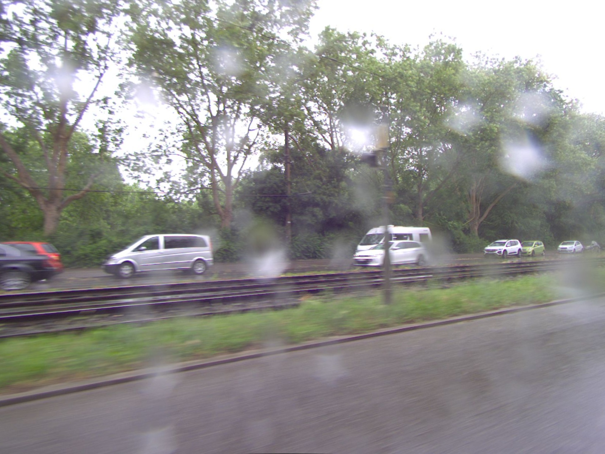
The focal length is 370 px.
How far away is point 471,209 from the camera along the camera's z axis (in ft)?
149

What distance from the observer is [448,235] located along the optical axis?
39474mm

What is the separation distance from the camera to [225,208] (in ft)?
86.3

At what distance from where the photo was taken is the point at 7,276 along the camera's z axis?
1051cm

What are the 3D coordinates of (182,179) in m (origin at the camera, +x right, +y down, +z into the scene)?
(-10.72, -4.05, 32.91)

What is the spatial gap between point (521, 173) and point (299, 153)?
34.6 metres

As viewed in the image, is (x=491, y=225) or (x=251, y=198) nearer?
(x=251, y=198)

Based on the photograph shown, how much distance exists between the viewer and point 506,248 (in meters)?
34.3

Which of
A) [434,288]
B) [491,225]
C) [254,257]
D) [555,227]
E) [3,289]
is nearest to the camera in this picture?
[434,288]

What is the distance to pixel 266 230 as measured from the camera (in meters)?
27.8

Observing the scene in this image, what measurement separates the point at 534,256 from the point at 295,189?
16519 millimetres

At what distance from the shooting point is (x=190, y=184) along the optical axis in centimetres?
3462

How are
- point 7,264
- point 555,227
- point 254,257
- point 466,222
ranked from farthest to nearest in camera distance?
point 555,227 > point 466,222 > point 254,257 > point 7,264

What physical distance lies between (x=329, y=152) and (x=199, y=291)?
22.1 metres

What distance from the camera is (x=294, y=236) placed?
27679 mm

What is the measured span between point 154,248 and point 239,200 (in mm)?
11673

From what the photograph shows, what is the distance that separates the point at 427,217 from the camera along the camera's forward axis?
40.5 m

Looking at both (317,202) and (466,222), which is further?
(466,222)

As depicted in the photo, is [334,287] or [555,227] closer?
[334,287]

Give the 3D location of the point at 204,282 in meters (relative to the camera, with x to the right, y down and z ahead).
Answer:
(-2.91, 1.58, 10.88)

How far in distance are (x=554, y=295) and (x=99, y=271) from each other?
17.2 metres

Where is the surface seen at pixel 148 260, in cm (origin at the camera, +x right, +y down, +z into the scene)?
(-676, 139, 1609)

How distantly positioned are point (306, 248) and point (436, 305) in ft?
71.1
